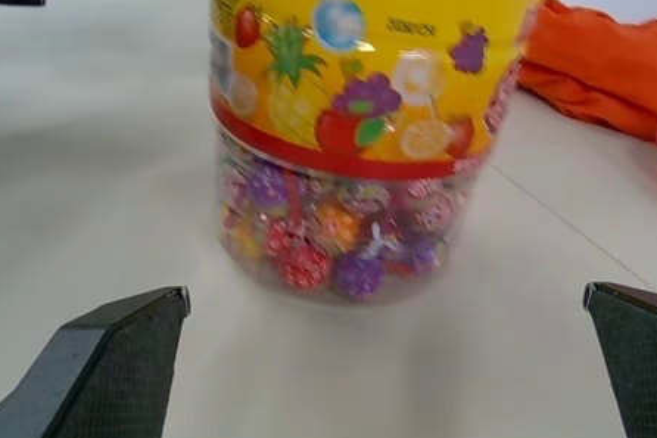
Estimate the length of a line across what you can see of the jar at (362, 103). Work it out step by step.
Physical size ≈ 12.8 cm
Endpoints: (212, 103), (506, 103)
Apparent size = 506 - 212 = 294 px
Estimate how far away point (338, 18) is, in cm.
20.4
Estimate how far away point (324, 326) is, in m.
0.274
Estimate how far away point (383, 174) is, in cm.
24.3
